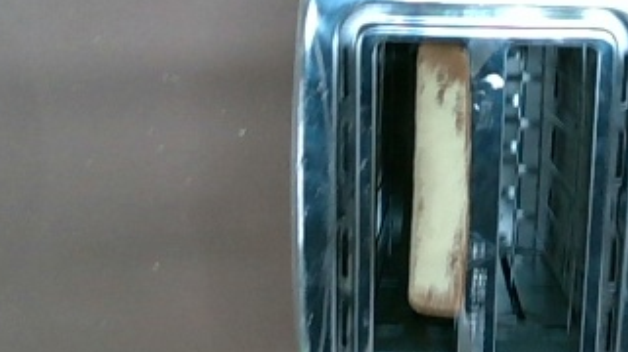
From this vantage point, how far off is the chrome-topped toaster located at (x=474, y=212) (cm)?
Approximately 31.4 centimetres.
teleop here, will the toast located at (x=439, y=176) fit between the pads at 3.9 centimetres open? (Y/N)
Y.
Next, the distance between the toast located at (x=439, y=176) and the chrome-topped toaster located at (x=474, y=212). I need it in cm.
Approximately 2.4 centimetres.
